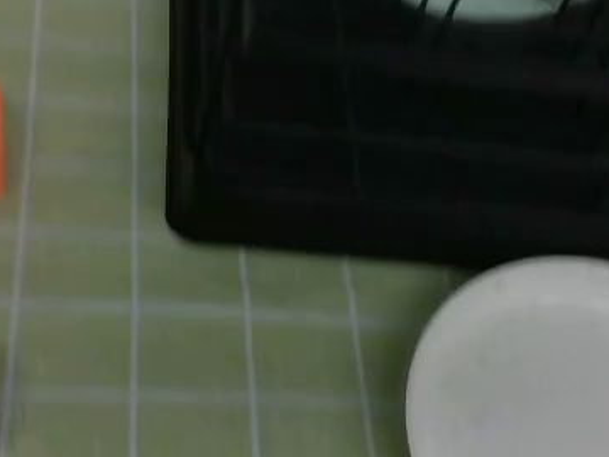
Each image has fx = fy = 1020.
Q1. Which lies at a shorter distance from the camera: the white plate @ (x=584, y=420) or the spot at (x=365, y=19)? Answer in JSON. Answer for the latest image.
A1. {"result": "white plate @ (x=584, y=420)"}

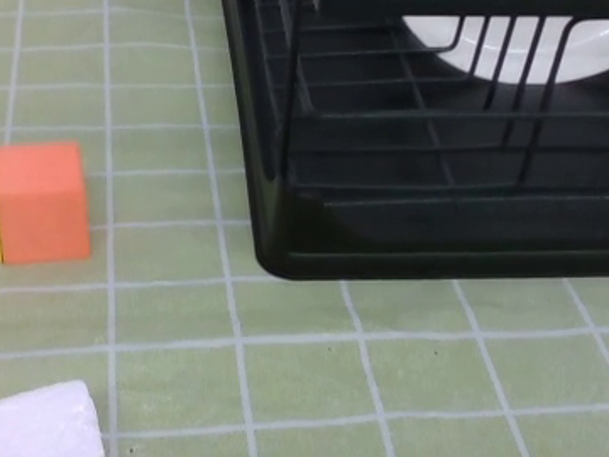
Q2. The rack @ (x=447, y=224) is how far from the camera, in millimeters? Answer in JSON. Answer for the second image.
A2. {"result_mm": 452}

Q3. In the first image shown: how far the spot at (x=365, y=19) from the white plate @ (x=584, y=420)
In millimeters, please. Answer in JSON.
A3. {"result_mm": 252}

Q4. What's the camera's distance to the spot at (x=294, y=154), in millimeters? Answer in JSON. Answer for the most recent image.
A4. {"result_mm": 482}

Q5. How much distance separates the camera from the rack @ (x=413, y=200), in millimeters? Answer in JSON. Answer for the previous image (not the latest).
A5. {"result_mm": 487}

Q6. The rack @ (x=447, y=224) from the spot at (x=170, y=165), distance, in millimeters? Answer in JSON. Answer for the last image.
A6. {"result_mm": 153}

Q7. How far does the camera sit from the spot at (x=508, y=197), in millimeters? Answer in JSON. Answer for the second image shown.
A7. {"result_mm": 457}

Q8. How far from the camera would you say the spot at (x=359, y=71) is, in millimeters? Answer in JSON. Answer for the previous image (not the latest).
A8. {"result_mm": 553}

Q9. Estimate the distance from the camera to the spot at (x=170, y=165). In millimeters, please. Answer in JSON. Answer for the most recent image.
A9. {"result_mm": 523}

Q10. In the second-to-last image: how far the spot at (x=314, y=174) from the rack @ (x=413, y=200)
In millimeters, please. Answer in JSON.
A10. {"result_mm": 49}

